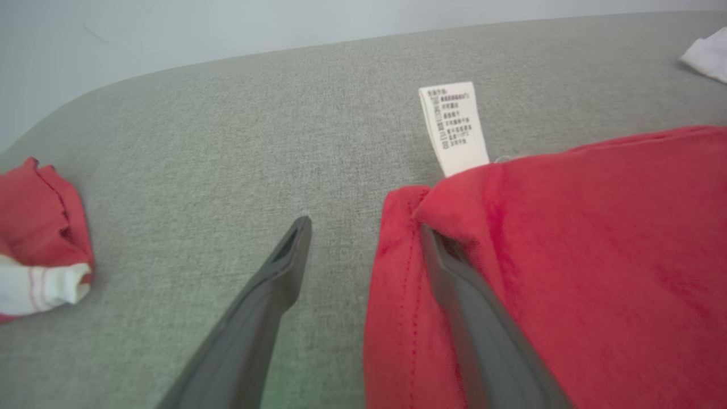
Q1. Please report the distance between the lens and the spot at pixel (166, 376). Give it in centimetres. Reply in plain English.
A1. The camera is separated from the spot at pixel (166, 376) by 8.9 centimetres.

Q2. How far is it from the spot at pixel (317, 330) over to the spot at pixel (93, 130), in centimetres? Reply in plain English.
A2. A string stretched from the spot at pixel (317, 330) to the spot at pixel (93, 130) would measure 23.7 centimetres.

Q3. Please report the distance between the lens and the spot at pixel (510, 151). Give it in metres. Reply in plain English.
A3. From where the picture was taken, the spot at pixel (510, 151) is about 0.133 metres away.

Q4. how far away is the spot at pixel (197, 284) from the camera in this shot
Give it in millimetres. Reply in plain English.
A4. The estimated depth of the spot at pixel (197, 284) from the camera is 106 millimetres.

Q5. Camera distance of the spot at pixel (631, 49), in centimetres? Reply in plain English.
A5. The spot at pixel (631, 49) has a depth from the camera of 19.6 centimetres.

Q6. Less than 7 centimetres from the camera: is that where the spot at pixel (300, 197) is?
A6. No

